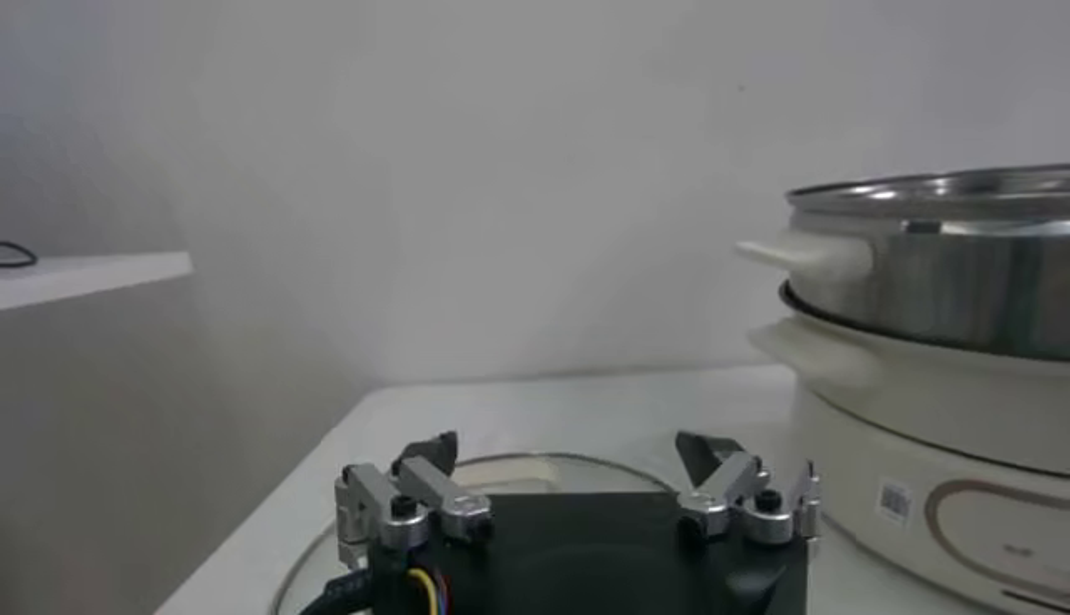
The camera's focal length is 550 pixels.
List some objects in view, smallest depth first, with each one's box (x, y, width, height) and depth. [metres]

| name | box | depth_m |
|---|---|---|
| stainless steel steamer pot | [737, 164, 333, 197] | 0.254 |
| white electric cooker | [737, 165, 333, 450] | 0.273 |
| white shelf | [0, 252, 192, 57] | 0.383 |

